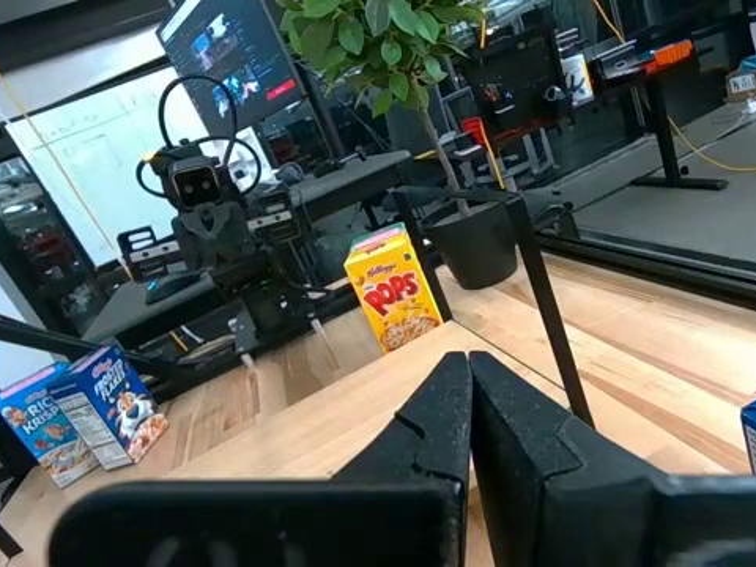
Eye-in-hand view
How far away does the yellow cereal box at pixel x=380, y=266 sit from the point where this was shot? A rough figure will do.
approx. 53 cm

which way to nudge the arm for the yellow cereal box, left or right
left

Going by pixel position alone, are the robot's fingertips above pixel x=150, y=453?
yes

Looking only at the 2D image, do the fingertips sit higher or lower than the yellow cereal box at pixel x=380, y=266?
lower

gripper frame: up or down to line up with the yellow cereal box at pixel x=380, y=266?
down

